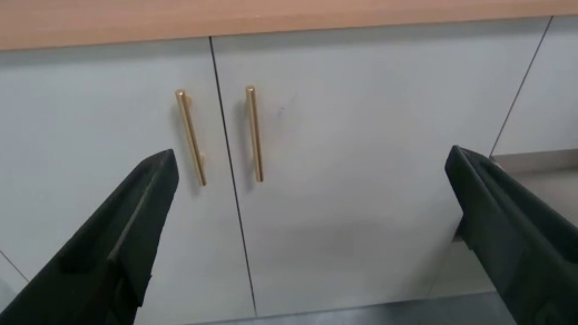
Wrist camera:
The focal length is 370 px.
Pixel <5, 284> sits 0.590 m from the camera.
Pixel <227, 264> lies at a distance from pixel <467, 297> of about 0.683 m.
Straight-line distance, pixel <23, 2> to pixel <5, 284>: 0.460 m.
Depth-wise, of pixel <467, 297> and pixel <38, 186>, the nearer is pixel <38, 186>.
